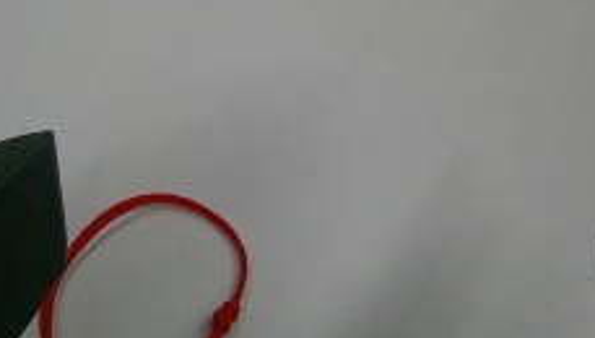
how far away is the surface at (289, 50) from the surface at (510, 269)
Measure in cm. Roughly is fine. Use a full sentence. The estimated distance from the surface at (289, 50) to the surface at (510, 269) is 10 centimeters.
how far away is the surface at (526, 100) from the surface at (164, 308)
Measure in cm. Roughly is fine. Use a full sentence. The estimated distance from the surface at (526, 100) to the surface at (164, 308) is 14 centimeters.
how far away is the surface at (333, 331) from the surface at (393, 162)
Measure in cm. Roughly is fine. Use a full sentence. The estimated distance from the surface at (333, 331) to the surface at (393, 162) is 6 centimeters.
Which is closer to the camera if you compare the surface at (523, 107) and the surface at (333, 331)? Use a full sentence. Between the surface at (523, 107) and the surface at (333, 331), the one that comes first in depth is the surface at (333, 331).
